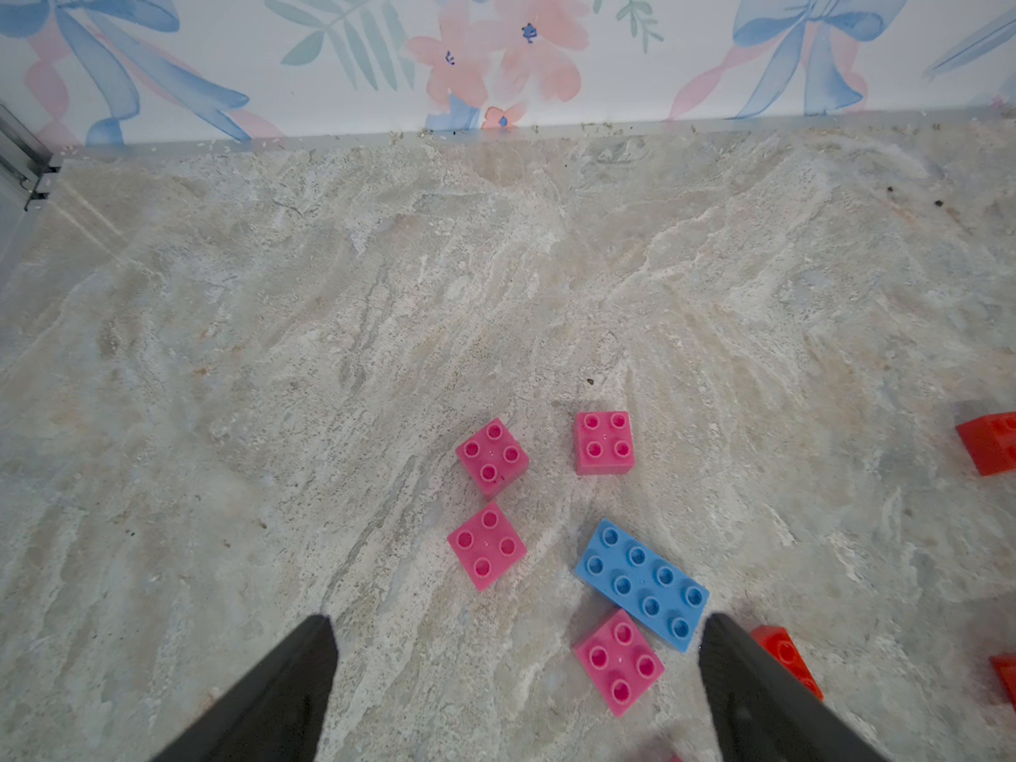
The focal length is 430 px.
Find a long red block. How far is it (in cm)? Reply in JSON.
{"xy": [1004, 440], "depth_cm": 25.8}
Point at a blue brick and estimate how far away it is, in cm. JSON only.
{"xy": [619, 567], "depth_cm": 22.5}
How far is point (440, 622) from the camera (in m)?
0.231
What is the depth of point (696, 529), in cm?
25.2
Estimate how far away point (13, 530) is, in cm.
24.6
